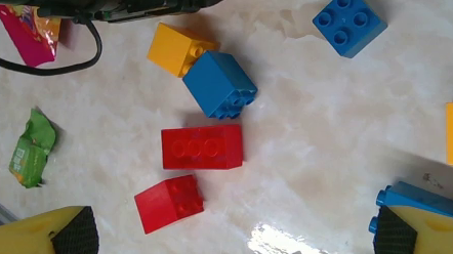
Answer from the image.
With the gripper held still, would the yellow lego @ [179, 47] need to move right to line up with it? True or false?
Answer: true
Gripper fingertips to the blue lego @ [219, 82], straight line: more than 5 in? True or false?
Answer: true
